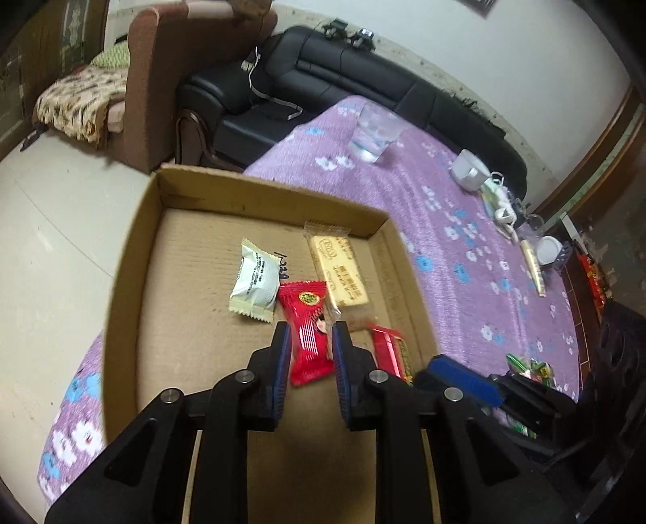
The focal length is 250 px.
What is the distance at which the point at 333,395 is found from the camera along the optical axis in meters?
0.141

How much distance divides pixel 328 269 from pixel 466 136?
144.3cm

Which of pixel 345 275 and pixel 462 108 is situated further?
pixel 462 108

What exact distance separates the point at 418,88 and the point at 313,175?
1254 mm

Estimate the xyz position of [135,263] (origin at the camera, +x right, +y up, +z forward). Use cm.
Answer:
(-9.7, 0.1, 11.3)

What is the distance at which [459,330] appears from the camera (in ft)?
0.704

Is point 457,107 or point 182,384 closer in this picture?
point 182,384

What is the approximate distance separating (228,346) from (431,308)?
0.186 meters

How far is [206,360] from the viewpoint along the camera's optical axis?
0.392ft

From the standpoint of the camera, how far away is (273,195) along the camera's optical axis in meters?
0.173

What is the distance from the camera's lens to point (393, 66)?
971mm

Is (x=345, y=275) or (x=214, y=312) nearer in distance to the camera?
(x=214, y=312)

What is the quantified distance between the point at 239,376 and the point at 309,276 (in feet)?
0.365

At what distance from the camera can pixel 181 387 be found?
10.6cm

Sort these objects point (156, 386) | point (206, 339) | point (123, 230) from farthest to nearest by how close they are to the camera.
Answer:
point (123, 230) → point (206, 339) → point (156, 386)

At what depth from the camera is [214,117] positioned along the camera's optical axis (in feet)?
2.835

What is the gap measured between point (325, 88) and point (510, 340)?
1.299 m

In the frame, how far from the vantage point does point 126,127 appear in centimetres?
79.1

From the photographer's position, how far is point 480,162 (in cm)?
42.4

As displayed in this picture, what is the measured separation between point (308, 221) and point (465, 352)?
200 mm

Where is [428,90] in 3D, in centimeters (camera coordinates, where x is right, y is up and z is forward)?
(63.5, 93.8, 98.5)

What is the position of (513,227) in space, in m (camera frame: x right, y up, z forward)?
(0.488, 0.089, 0.447)

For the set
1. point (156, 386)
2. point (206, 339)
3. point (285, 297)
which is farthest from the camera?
point (285, 297)
